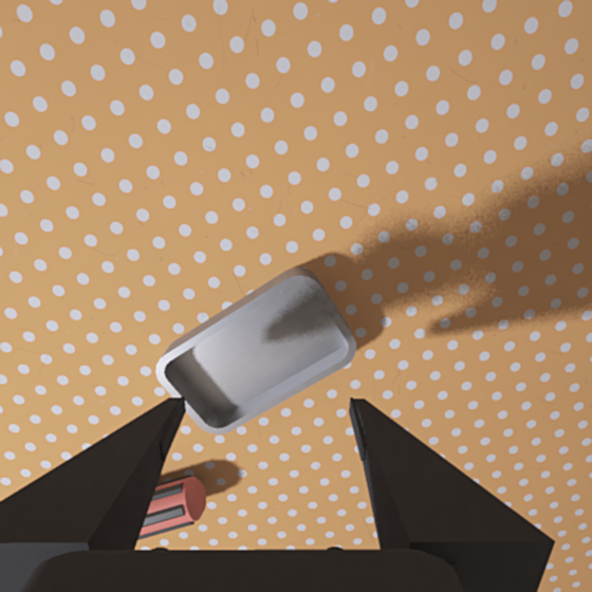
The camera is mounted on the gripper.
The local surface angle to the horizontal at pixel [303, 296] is 0 deg.
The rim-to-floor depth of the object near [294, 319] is 1.1 cm.
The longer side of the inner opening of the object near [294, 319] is 7.8 cm.
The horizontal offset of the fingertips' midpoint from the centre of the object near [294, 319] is 0.9 cm.
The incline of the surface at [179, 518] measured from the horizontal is 6 deg.
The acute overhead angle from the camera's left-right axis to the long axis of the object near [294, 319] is 33 deg.
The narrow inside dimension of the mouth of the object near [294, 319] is 4.3 cm.
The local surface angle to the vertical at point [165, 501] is 38 deg.
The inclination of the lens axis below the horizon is 71 deg.
